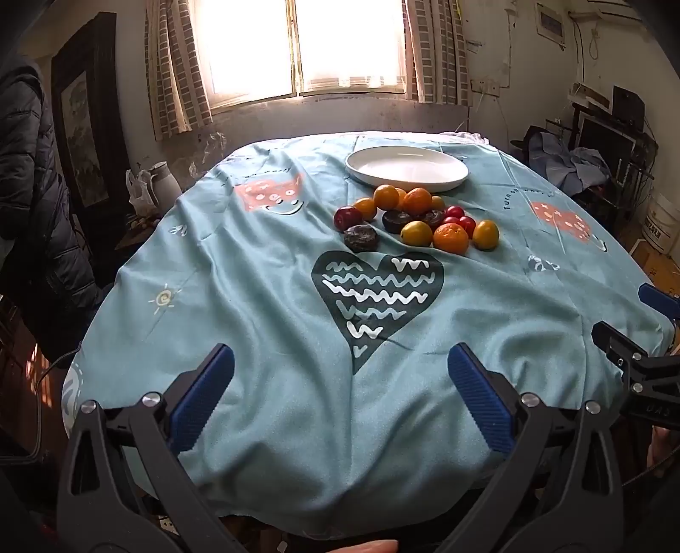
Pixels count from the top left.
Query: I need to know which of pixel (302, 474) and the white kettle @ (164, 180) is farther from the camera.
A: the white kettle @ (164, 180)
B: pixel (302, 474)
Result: A: the white kettle @ (164, 180)
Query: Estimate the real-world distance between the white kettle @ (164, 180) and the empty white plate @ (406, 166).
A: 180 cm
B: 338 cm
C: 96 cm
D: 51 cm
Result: C: 96 cm
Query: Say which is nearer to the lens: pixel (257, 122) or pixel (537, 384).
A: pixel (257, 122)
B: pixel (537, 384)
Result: B: pixel (537, 384)
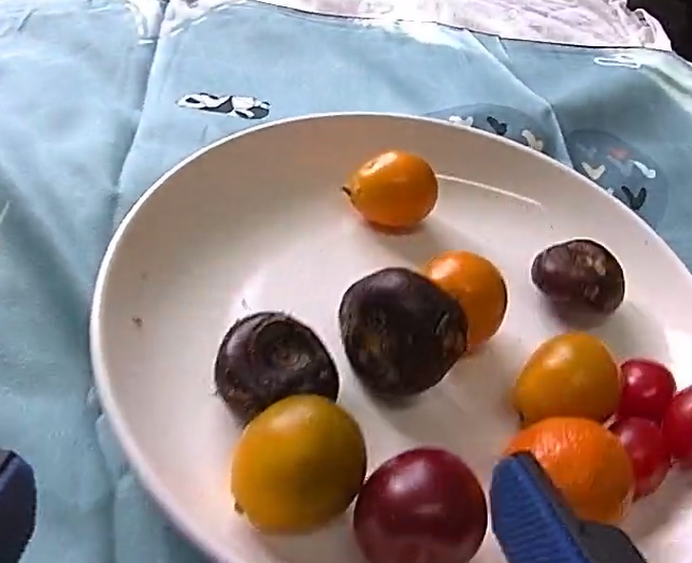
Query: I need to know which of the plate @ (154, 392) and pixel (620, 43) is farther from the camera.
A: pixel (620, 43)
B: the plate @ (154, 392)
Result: A: pixel (620, 43)
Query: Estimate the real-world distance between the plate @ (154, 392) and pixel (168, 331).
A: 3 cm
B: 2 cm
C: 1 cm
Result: A: 3 cm
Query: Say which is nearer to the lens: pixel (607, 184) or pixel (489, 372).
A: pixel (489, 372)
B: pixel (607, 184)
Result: A: pixel (489, 372)
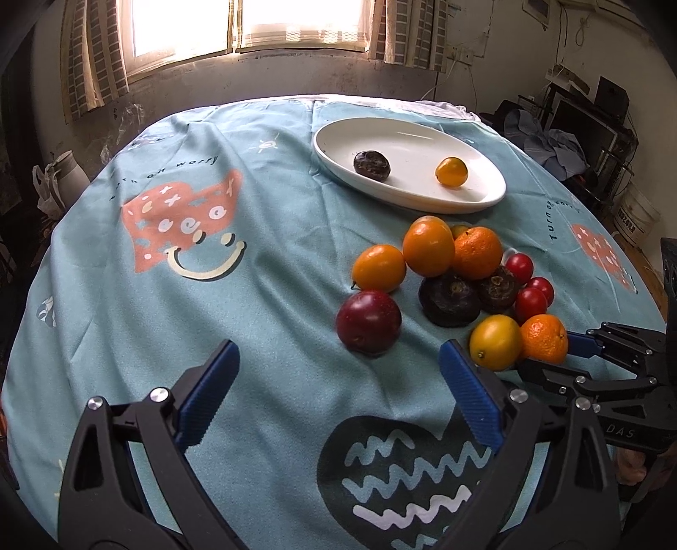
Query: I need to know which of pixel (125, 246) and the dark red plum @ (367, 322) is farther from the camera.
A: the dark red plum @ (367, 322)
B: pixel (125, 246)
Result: B: pixel (125, 246)
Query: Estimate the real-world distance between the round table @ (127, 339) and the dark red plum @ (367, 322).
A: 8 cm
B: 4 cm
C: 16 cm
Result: C: 16 cm
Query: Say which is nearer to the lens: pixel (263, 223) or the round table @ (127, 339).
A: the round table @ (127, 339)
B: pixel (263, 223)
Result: A: the round table @ (127, 339)
